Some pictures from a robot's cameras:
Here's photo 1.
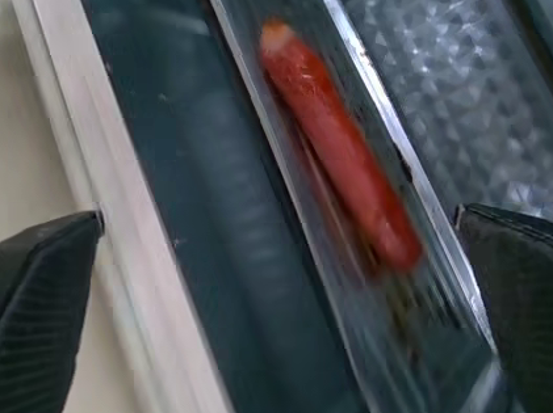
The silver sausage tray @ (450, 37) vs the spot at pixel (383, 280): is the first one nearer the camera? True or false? false
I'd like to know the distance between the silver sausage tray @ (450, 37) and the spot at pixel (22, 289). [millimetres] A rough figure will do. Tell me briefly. They're about 250 mm apart.
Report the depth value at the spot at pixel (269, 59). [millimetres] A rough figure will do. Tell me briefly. It's roughly 172 mm from the lens.
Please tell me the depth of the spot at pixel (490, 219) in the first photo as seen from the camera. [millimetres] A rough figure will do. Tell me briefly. The depth is 93 mm.
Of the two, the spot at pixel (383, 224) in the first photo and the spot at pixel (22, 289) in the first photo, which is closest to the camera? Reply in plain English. The spot at pixel (22, 289) in the first photo, I think.
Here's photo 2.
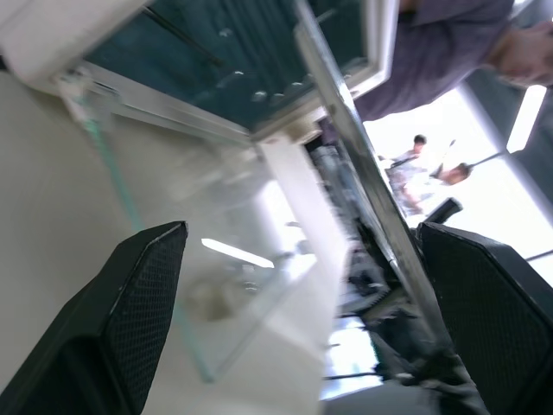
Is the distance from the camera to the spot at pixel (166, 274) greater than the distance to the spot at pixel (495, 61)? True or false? false
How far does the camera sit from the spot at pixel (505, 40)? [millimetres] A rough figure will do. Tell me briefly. 896 mm from the camera.
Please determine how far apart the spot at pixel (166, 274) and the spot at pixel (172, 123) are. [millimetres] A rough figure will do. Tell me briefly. Looks like 196 mm.
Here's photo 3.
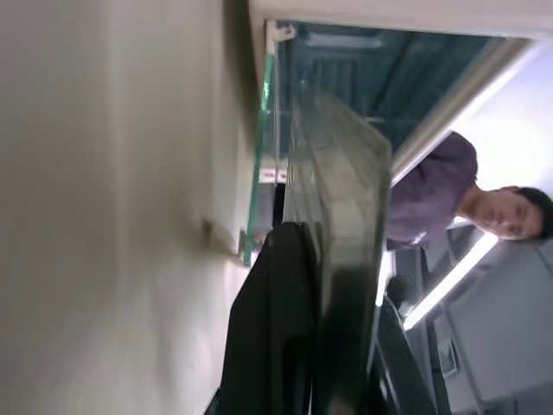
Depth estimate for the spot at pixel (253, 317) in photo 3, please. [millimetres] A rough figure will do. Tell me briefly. Roughly 63 mm.
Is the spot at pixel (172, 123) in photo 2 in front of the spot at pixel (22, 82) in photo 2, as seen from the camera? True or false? false
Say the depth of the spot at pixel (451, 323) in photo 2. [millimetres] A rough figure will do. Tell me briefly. I'd estimate 81 mm.
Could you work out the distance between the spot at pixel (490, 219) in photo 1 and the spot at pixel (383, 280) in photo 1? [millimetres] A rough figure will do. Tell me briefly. About 107 mm, straight-line.
